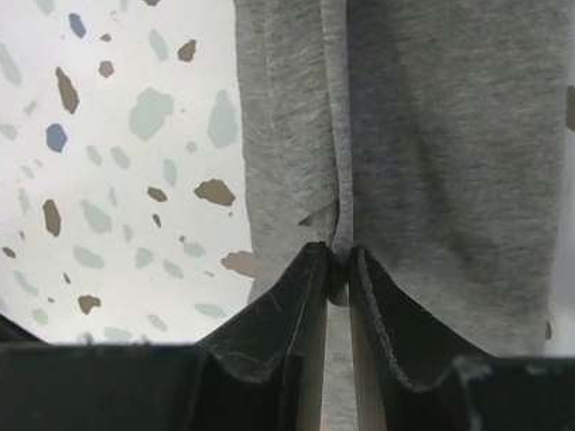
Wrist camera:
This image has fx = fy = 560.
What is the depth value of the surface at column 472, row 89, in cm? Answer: I'd say 14.7 cm.
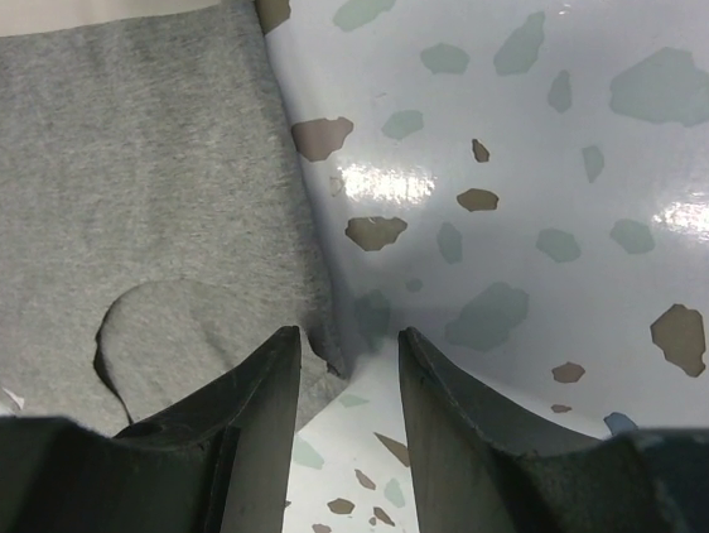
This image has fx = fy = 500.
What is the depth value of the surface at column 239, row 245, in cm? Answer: I'd say 16.7 cm.
